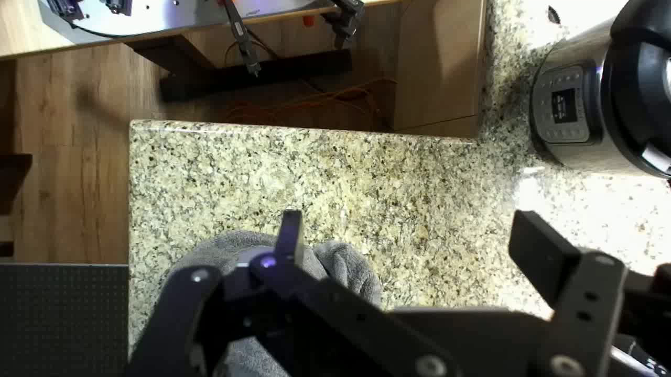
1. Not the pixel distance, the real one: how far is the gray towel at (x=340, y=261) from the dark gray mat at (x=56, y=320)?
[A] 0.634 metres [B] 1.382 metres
B
